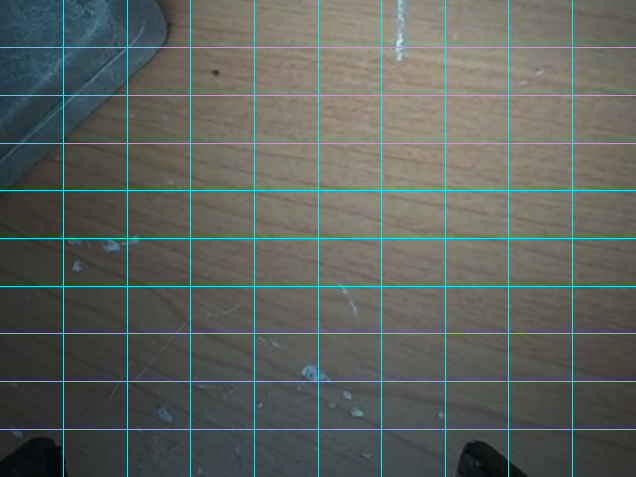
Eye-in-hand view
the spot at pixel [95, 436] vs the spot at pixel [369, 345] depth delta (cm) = 3.6
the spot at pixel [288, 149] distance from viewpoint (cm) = 20.9
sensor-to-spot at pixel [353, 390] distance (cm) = 20.7
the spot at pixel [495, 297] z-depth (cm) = 19.1
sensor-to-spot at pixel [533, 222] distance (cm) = 18.7
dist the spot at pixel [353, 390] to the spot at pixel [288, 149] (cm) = 7.3
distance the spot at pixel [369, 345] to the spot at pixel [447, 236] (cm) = 3.9
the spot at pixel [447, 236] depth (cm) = 19.5
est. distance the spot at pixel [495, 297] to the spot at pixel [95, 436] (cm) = 14.5
